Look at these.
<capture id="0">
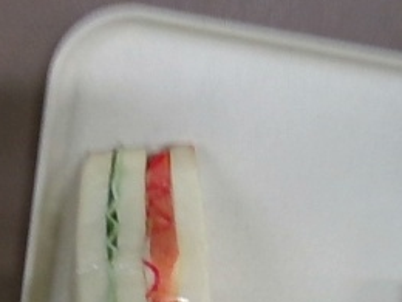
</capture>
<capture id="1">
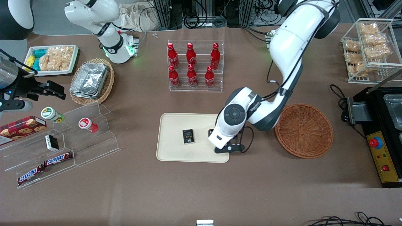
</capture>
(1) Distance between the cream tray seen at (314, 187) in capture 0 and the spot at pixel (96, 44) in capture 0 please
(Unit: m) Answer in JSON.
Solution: {"estimate_m": 0.116}
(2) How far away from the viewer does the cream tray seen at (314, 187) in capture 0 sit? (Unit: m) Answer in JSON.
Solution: {"estimate_m": 0.276}
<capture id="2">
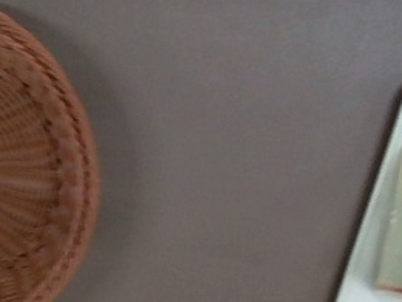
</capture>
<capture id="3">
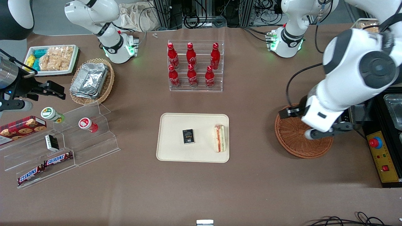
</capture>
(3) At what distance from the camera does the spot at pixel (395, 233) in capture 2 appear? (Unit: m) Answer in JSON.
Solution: {"estimate_m": 0.547}
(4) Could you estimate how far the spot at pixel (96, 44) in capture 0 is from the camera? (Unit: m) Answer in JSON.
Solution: {"estimate_m": 0.253}
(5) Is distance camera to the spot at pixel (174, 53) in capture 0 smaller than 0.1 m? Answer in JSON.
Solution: {"estimate": false}
